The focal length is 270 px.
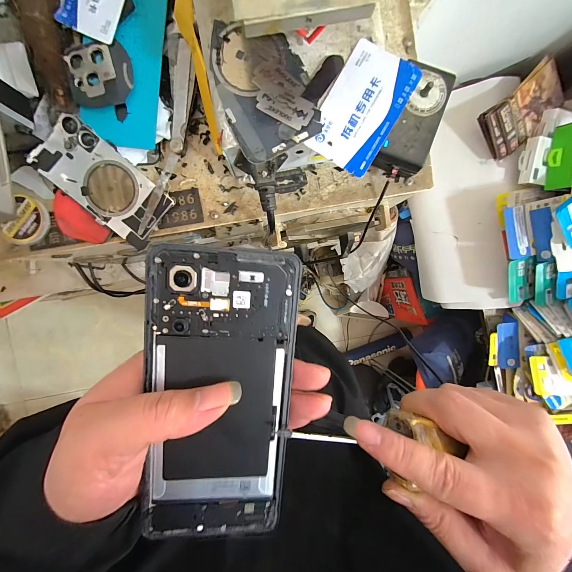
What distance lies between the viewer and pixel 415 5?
47.3 centimetres

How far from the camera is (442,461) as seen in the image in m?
0.142

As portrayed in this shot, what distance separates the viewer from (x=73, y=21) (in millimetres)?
249

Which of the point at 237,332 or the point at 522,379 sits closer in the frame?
the point at 237,332

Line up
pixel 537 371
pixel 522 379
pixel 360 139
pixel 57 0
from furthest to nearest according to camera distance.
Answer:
pixel 522 379
pixel 537 371
pixel 57 0
pixel 360 139

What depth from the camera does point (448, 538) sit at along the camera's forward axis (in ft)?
0.501

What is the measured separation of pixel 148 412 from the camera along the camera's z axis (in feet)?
0.391

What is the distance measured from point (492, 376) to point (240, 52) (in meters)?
0.953

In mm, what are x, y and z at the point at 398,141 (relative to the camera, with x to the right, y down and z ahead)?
(104, -134, 248)

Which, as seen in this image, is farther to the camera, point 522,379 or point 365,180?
point 522,379

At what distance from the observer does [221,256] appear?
13.2 cm

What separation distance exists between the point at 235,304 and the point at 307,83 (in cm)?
17.6

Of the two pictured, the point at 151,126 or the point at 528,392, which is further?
the point at 528,392

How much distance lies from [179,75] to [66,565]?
14.40 inches

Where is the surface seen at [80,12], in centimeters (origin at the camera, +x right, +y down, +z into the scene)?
(-19.1, -25.4, 24.8)

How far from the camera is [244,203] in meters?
0.281

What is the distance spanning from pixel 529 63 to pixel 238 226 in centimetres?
88.5

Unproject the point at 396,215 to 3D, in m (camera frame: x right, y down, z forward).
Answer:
(0.324, -0.205, 0.780)

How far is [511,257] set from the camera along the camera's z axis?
2.100 feet

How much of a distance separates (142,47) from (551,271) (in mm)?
852

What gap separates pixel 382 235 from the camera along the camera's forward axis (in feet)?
2.649

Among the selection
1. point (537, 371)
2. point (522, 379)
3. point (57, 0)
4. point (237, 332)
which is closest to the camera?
point (237, 332)

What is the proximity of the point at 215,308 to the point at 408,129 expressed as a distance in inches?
9.58
